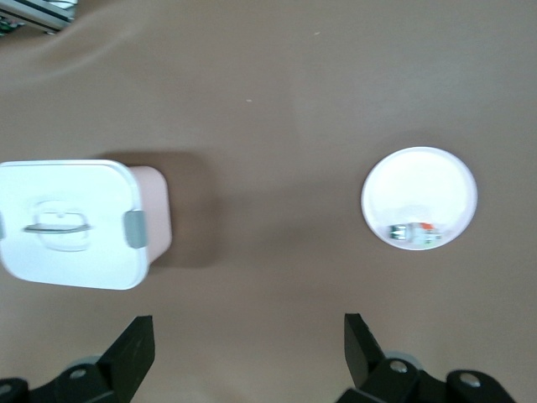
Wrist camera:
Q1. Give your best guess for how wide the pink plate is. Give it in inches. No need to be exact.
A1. 8in

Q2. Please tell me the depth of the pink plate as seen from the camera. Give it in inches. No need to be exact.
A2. 23in

